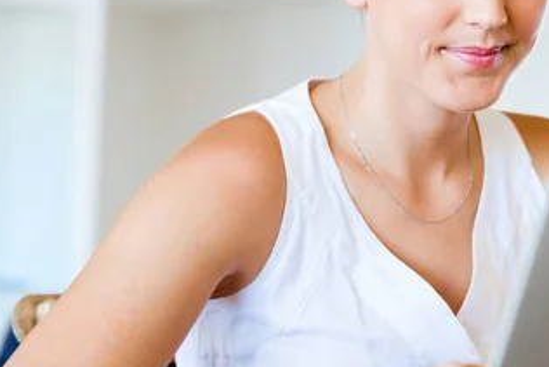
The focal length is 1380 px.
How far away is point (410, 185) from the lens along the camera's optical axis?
55.4 inches

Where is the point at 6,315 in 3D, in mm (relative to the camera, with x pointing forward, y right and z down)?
(7189, -1375, 676)

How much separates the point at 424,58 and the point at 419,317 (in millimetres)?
238

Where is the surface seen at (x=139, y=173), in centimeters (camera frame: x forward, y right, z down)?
(992, -96, -8)

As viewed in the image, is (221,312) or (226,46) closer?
(221,312)

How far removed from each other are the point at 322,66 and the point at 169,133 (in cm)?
132

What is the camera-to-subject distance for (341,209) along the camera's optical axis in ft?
4.38

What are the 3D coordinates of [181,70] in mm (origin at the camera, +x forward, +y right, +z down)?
(9998, -671, -817)

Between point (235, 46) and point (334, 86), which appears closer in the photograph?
point (334, 86)

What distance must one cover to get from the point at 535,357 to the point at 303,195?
71 cm

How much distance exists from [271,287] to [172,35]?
348 inches

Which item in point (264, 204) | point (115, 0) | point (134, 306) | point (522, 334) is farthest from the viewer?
point (115, 0)

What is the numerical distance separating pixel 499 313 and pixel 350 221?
170 mm

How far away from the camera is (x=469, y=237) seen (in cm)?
141

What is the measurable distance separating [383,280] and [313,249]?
2.8 inches

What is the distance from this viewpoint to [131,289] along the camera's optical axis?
3.47 ft

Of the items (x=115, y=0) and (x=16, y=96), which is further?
(x=115, y=0)

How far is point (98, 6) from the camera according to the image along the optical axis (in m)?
7.32

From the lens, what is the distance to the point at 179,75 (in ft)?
32.8

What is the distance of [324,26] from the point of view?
368 inches

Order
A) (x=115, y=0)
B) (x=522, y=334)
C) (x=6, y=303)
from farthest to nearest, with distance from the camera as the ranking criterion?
1. (x=115, y=0)
2. (x=6, y=303)
3. (x=522, y=334)

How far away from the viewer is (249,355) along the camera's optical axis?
130 centimetres

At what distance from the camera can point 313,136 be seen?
4.47 ft
